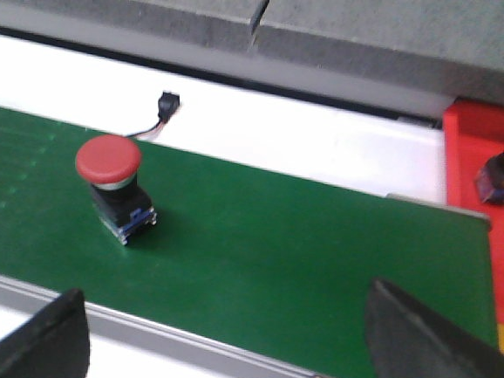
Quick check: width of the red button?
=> 3.8 centimeters
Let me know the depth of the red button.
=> 25.9 centimeters
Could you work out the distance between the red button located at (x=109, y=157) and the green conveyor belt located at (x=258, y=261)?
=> 12.3 centimeters
